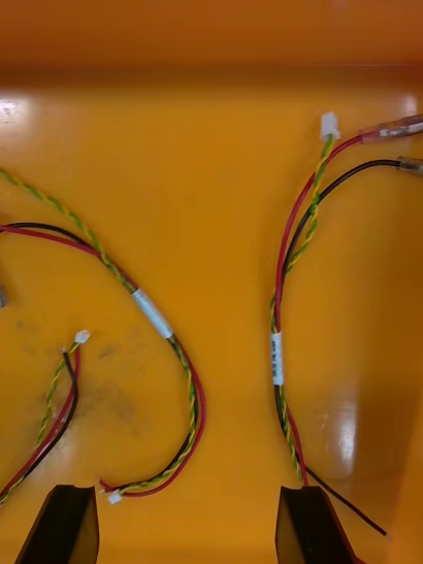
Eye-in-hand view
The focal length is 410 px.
depth of pixel column 332, row 314
(Unit: inches) Round it.
=> 7
Would you say pixel column 140, row 169 lies more than 12 inches from where the camera is?
=> No.
Compare pixel column 249, row 233 with pixel column 132, row 35: which one is closer to the camera?
=> pixel column 132, row 35
